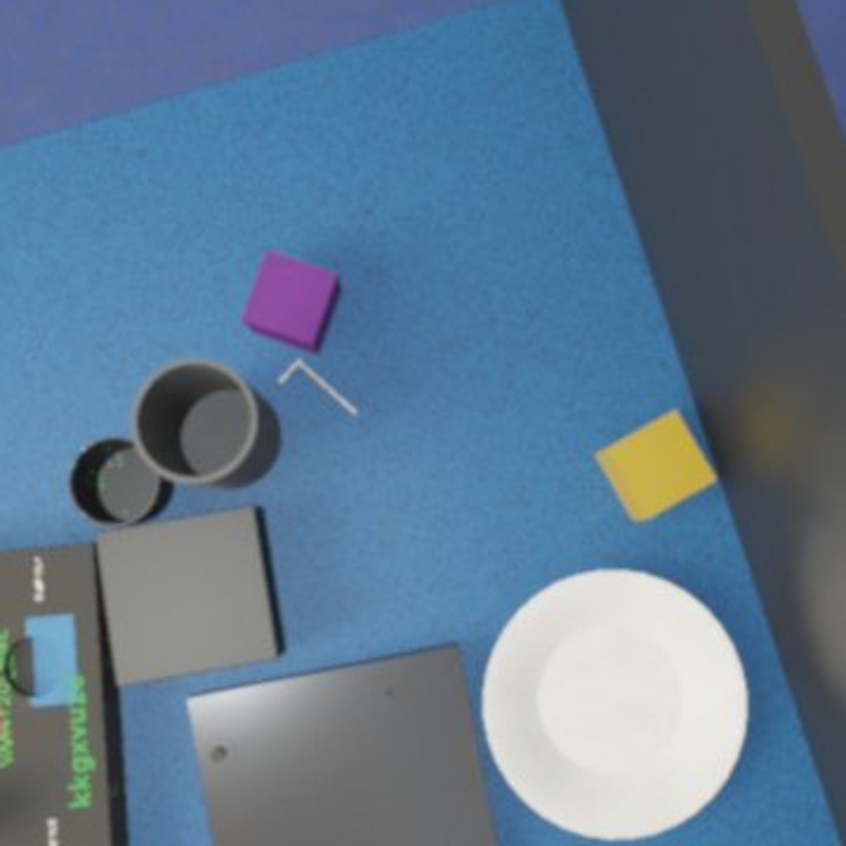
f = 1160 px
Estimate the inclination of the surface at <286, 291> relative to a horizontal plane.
About 0 degrees
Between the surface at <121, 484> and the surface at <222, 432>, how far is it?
About 7.3 centimetres
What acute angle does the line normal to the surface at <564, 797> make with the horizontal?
About 59 degrees
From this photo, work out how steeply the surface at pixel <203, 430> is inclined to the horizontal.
About 0 degrees
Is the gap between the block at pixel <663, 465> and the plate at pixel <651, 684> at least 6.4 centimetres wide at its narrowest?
No
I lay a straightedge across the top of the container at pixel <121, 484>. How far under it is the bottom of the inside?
About 5.3 centimetres
